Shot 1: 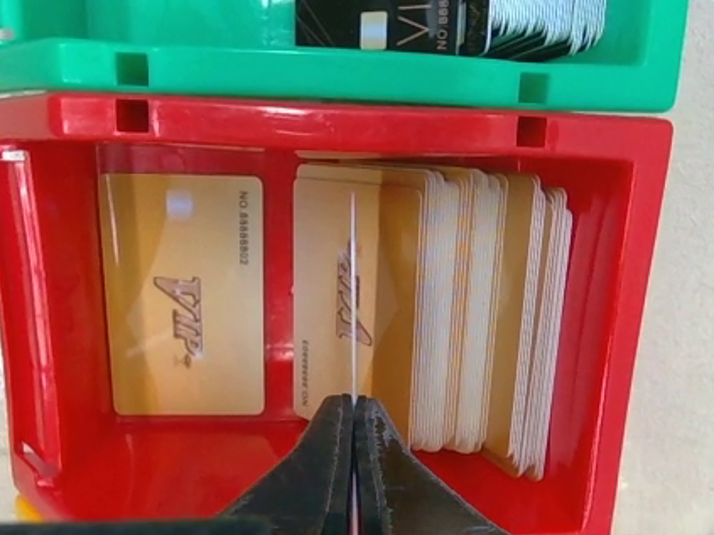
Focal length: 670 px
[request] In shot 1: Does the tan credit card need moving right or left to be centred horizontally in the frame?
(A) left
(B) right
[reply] B
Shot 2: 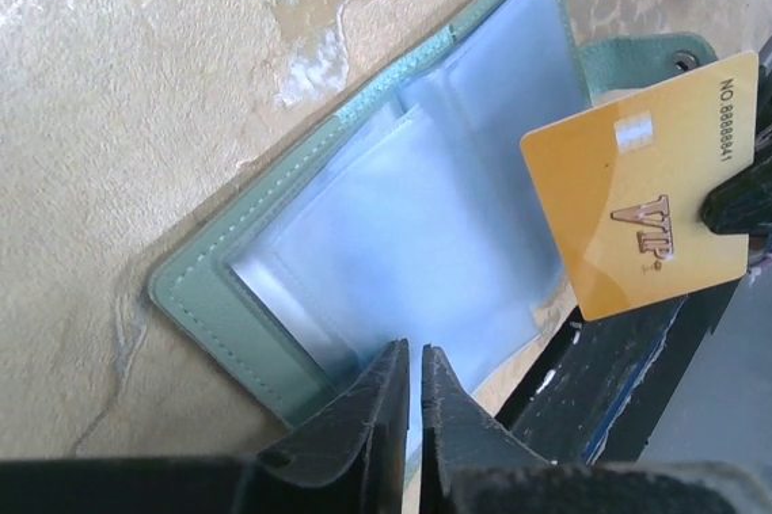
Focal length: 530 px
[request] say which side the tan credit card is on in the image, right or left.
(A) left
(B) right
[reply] B
